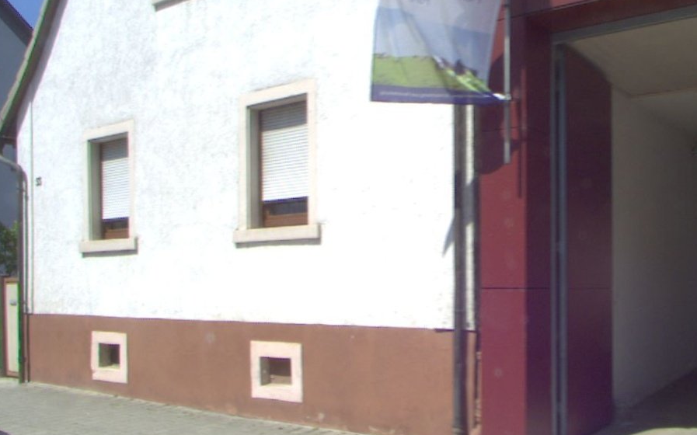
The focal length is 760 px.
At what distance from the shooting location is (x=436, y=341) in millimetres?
6651

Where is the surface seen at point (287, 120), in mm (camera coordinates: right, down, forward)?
(-626, -986, 8420)

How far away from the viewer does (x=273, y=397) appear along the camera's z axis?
8073mm

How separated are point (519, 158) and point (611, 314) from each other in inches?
87.9

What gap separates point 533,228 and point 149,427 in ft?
14.4

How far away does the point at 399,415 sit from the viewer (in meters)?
6.87

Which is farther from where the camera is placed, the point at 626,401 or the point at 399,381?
the point at 626,401

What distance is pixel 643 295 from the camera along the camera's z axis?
8710mm

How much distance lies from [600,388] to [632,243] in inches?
82.3

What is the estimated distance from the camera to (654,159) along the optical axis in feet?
30.3

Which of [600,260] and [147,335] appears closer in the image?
[600,260]

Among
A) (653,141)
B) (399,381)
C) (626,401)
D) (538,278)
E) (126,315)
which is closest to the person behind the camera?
(538,278)

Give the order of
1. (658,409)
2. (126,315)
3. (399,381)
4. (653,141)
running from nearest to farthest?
(399,381)
(658,409)
(653,141)
(126,315)

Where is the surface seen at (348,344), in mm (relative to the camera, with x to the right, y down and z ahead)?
(13, 1181, 7381)

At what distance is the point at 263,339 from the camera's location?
26.9 ft

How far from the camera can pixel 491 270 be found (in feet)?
20.3

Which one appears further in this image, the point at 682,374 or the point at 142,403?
the point at 682,374

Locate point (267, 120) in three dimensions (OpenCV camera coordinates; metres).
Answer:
(-0.84, -1.00, 8.59)

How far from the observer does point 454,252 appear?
661 cm

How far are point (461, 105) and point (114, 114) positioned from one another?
573cm

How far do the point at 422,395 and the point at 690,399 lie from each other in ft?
13.1

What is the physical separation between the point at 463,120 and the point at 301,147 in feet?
7.37

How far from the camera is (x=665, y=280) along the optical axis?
9.46 metres
